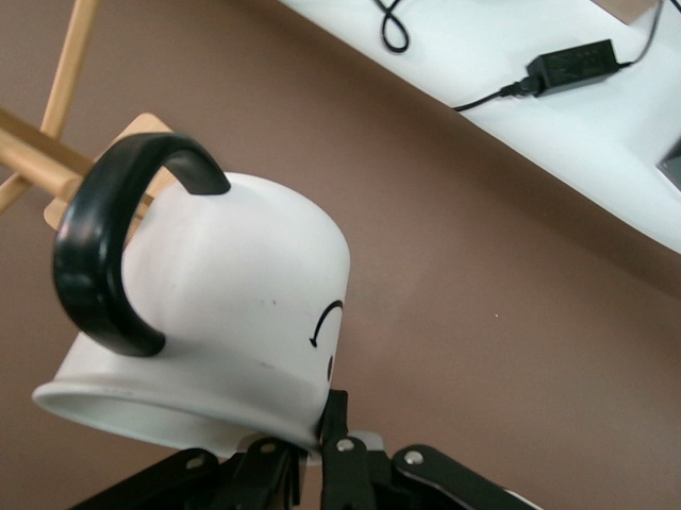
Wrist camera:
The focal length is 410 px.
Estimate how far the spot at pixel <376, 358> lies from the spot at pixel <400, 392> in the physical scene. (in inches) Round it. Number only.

2

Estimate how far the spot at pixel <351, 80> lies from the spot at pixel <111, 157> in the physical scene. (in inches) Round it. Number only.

17

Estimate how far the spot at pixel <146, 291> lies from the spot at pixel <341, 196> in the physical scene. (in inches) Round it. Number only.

15

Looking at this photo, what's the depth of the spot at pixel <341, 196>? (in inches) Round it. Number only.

19

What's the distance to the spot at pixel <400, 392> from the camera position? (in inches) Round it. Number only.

19

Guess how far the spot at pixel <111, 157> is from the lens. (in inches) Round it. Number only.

4

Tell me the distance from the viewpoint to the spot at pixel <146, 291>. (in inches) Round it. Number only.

5

